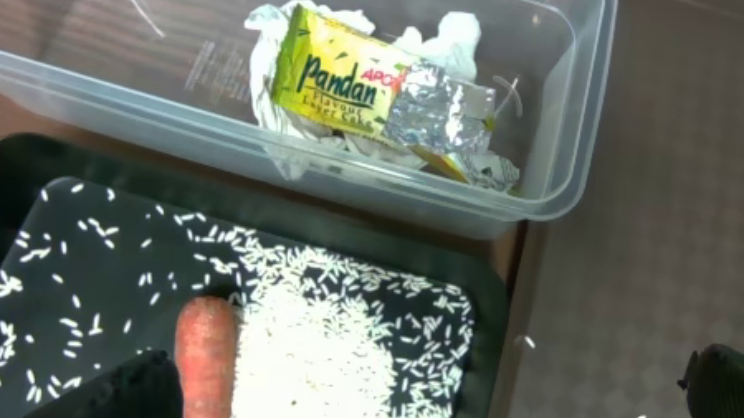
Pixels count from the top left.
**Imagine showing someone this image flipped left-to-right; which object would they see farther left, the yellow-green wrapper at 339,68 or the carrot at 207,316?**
the yellow-green wrapper

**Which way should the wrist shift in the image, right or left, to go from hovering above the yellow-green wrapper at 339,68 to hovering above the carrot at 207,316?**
left

